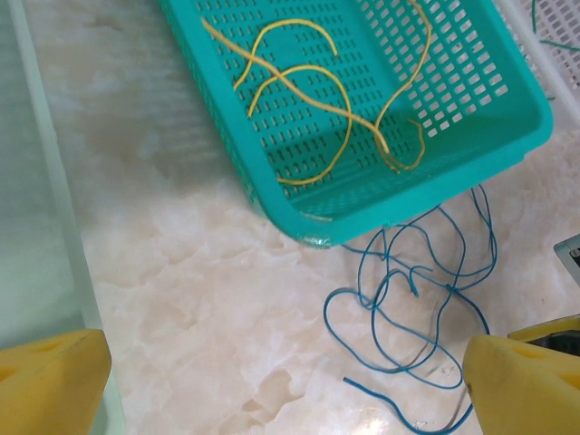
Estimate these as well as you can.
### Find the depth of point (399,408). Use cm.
Its depth is about 28 centimetres.

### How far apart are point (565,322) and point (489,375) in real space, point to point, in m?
Close to 0.27 metres.

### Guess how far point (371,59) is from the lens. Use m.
Estimated at 0.37 metres.

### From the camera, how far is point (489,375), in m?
0.08 metres from the camera.

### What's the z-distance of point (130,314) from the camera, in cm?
Maybe 23 centimetres.

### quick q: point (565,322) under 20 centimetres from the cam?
no

